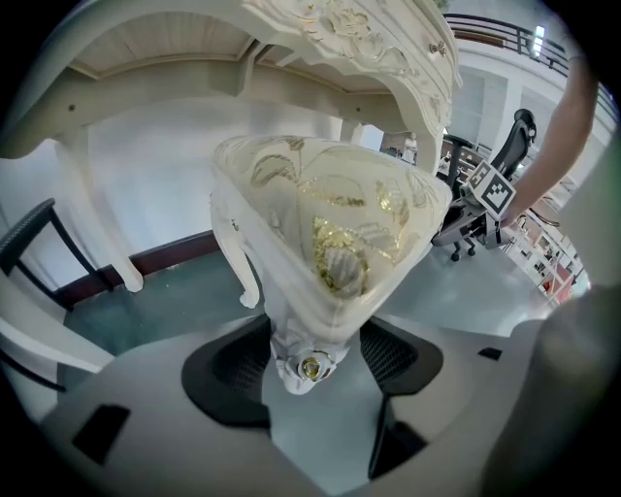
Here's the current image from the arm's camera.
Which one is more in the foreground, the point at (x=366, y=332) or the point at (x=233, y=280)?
the point at (x=366, y=332)

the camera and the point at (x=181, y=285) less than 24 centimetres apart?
no

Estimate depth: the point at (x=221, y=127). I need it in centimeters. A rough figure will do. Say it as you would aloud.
thirty-three centimetres

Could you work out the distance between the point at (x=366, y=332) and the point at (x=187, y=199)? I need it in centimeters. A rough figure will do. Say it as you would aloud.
fifty-eight centimetres

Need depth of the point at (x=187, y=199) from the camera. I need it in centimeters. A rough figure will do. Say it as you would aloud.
thirty-nine centimetres

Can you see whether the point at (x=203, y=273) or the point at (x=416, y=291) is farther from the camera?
the point at (x=416, y=291)

